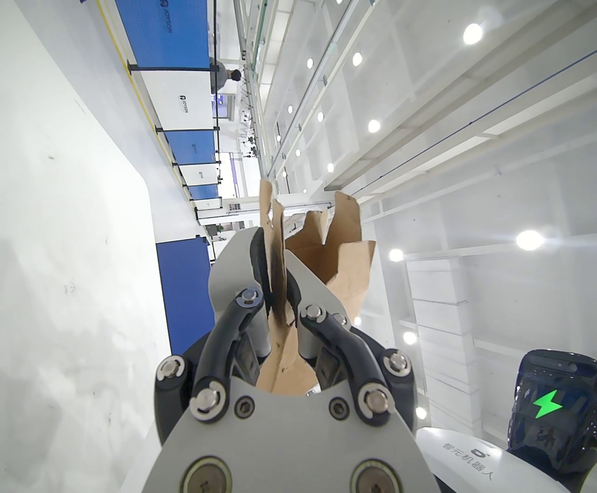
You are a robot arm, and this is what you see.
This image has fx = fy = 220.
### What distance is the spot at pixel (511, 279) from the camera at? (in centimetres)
The spot at pixel (511, 279) appears at a camera distance of 259.7cm.

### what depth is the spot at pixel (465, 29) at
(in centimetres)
In camera coordinates, the spot at pixel (465, 29) has a depth of 225.8cm.

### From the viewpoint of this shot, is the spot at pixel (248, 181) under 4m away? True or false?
false

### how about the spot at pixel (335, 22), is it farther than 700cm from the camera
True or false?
false

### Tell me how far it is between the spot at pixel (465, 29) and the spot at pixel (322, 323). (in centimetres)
The spot at pixel (322, 323) lies at a distance from the spot at pixel (465, 29) of about 393.0cm.

